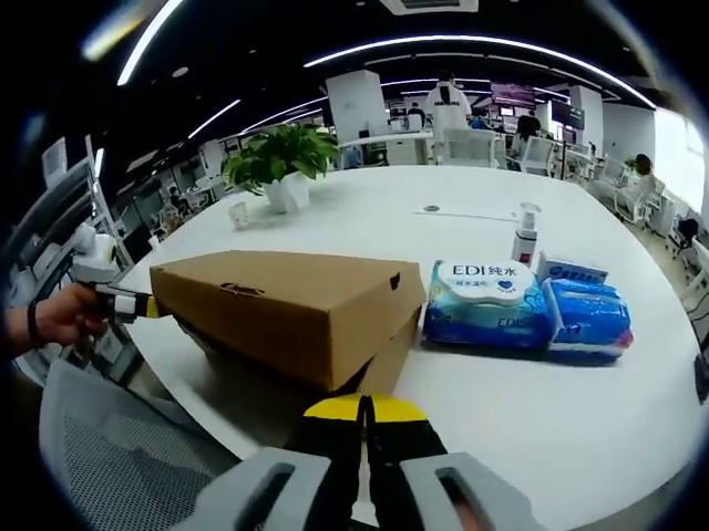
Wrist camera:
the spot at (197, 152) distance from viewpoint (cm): 419.7
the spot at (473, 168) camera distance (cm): 86.9
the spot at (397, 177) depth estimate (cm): 84.9
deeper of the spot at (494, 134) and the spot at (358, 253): spot at (494, 134)
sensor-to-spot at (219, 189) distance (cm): 391.5
